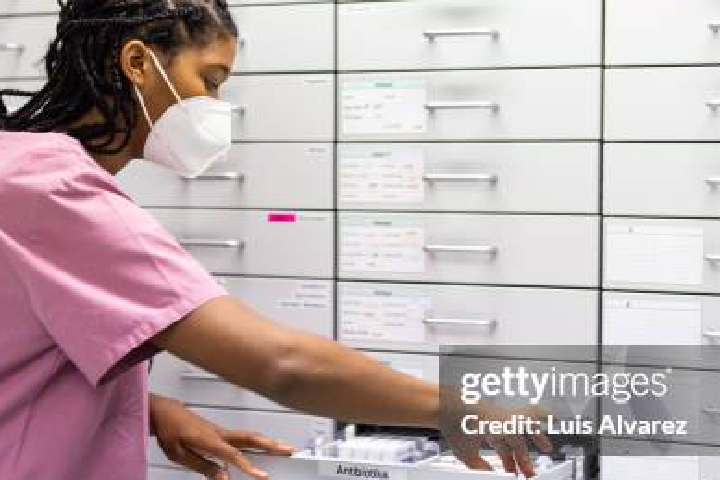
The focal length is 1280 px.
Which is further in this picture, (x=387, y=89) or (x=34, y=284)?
(x=387, y=89)

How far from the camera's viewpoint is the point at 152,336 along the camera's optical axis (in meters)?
1.50

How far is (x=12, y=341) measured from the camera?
1571 mm

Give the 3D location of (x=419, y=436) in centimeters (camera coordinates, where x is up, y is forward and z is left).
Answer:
(-41, 269, -12)

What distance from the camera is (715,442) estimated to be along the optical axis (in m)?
2.52

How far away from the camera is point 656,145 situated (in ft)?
8.22

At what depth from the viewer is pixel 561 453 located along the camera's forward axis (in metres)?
2.49

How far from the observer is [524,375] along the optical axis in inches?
102

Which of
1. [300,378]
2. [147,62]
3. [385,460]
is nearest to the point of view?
[300,378]

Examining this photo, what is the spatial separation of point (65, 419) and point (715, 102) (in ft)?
4.67

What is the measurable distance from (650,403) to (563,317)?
0.81 ft

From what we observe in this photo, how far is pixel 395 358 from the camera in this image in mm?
2713

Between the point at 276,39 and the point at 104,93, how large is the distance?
1.05 meters

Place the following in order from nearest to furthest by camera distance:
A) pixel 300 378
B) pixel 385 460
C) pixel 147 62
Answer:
pixel 300 378 < pixel 147 62 < pixel 385 460

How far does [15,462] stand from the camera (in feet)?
5.26

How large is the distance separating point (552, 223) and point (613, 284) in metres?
0.17

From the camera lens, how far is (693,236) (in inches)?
98.1

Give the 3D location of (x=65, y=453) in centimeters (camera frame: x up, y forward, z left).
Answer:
(-27, 162, 37)

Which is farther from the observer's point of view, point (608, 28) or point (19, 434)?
point (608, 28)

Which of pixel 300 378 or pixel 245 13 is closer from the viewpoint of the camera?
pixel 300 378

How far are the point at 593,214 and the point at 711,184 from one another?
23 centimetres

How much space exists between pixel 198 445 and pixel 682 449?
106 cm

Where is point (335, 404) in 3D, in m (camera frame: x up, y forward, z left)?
(-0.19, 1.51, 0.03)
